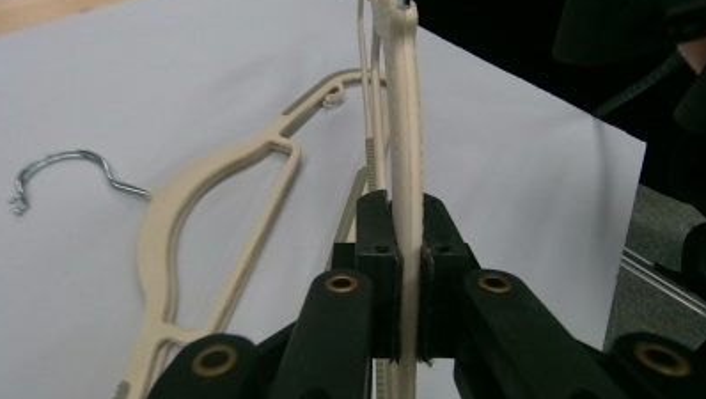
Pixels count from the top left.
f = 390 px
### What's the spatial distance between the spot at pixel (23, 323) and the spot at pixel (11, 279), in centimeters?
2.8 cm

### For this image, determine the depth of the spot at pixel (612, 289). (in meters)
0.274 m

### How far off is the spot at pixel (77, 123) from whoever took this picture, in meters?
0.271 m

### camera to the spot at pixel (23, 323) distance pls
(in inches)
7.5 in

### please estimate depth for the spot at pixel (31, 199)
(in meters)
0.230 m

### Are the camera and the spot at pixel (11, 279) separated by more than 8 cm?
yep

